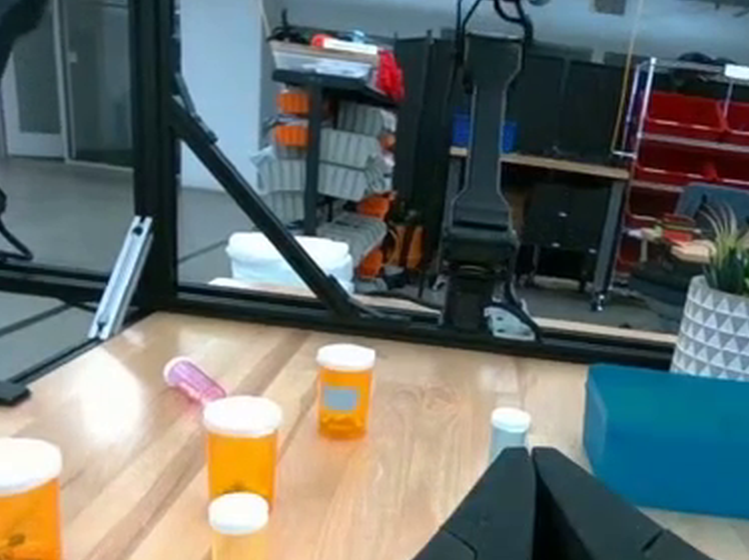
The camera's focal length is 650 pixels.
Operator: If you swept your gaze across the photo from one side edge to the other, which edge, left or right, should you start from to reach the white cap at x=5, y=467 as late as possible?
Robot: Right.
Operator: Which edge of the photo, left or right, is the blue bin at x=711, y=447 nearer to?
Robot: Right.
